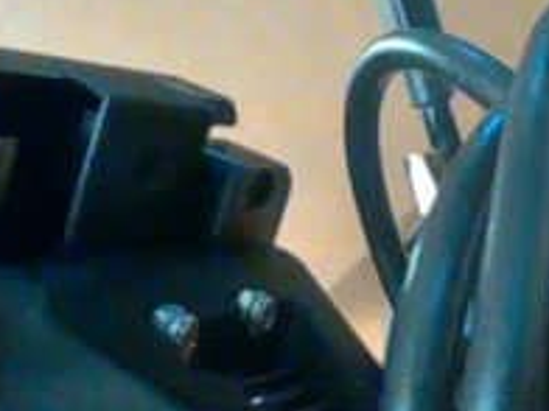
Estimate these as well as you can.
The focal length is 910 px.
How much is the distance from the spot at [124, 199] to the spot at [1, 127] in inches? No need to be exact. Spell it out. One inch.
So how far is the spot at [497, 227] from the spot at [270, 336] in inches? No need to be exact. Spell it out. Three inches.
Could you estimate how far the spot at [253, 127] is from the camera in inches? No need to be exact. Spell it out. Thirty-eight inches.
